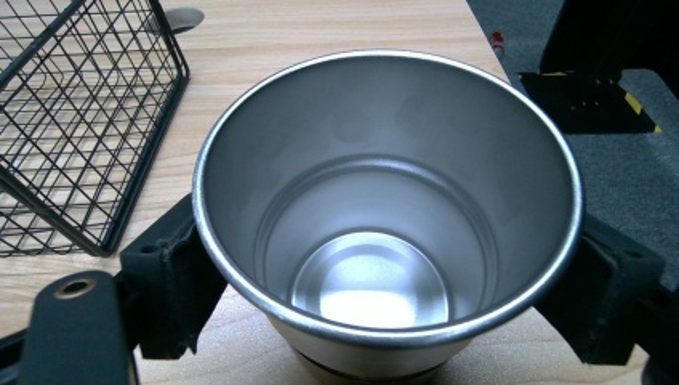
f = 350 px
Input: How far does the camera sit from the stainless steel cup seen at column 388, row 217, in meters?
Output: 0.118 meters
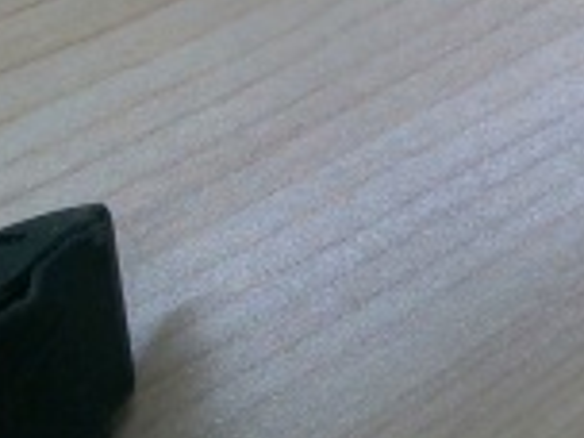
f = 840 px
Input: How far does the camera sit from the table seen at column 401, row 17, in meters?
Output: 0.118 meters
